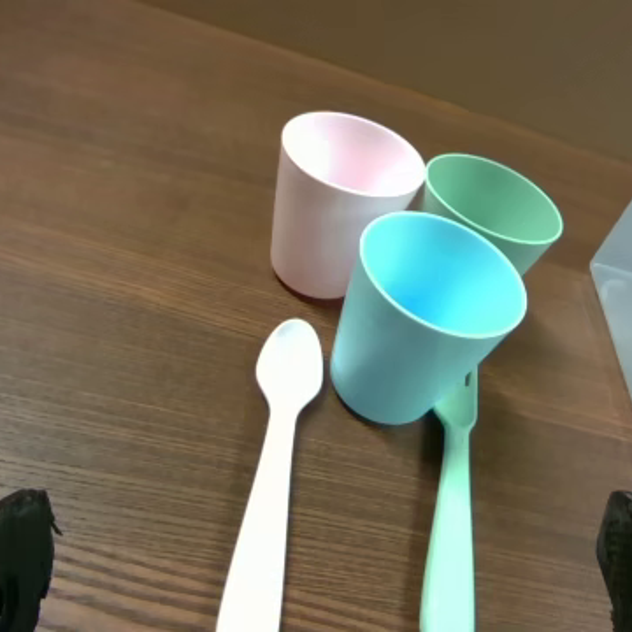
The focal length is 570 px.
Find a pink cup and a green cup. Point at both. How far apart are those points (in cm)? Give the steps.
Pink cup: at (353, 167), depth: about 32.4 cm
Green cup: at (478, 193), depth: about 32.8 cm
Offset across the image: about 7.3 cm
Depth offset = 32.8 - 32.4 = 0.4 cm
Distance = sqrt(offset across the image^2 + depth offset^2) = sqrt(7.3^2 + 0.4^2) = 7.3 cm
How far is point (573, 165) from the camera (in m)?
0.557
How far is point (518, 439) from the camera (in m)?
0.299
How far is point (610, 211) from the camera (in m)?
0.513
